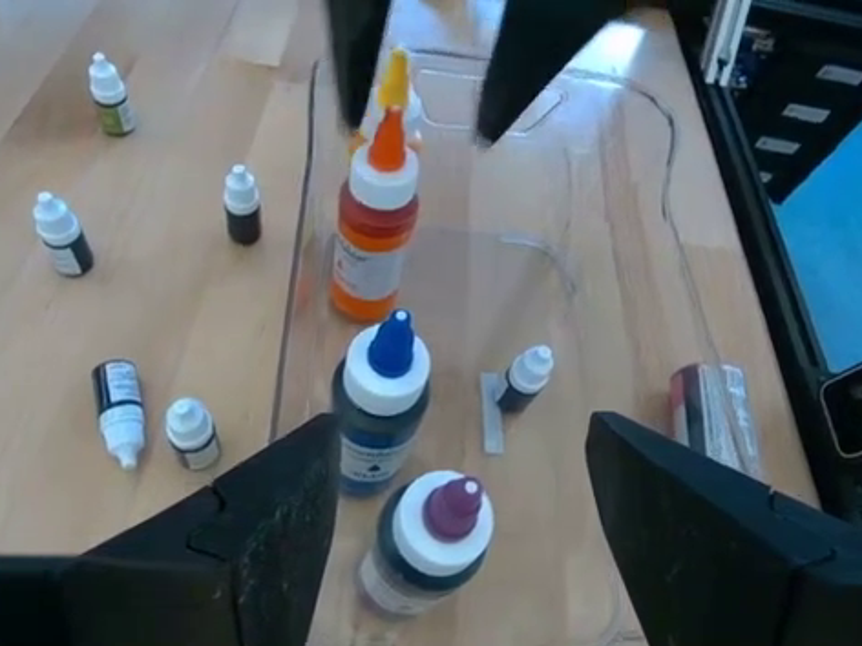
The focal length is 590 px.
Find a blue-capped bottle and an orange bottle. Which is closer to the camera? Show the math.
Blue-capped bottle: at (382, 371), depth ≈ 18.7 cm
Orange bottle: at (378, 190), depth ≈ 23.8 cm
Comparison: 18.7 < 23.8
Closer to the camera: blue-capped bottle
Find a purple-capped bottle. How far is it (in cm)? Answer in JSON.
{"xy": [422, 559], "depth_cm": 16.2}
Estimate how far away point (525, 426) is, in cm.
29.7
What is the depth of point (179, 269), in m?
0.317
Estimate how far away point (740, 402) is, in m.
0.282
